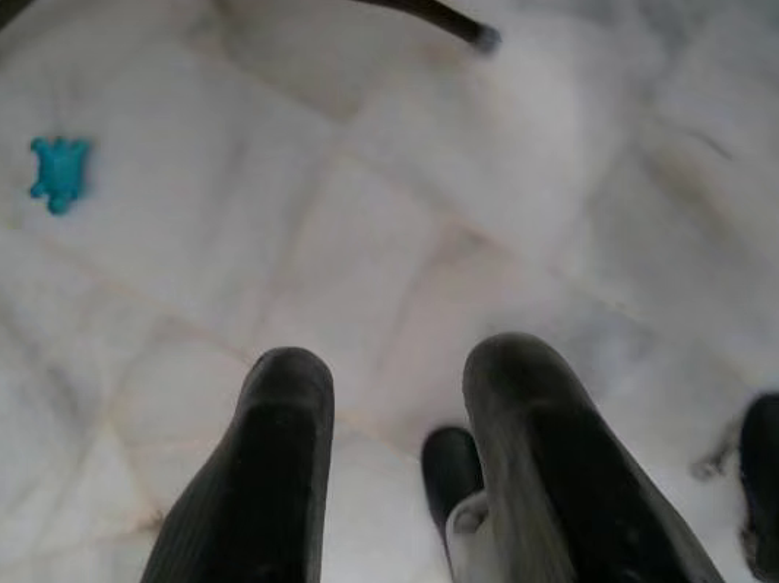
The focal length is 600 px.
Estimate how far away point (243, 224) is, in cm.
67.0
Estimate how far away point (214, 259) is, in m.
0.673
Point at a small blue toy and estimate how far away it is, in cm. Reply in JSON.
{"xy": [60, 178], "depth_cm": 68.1}
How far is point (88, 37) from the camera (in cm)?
73.6
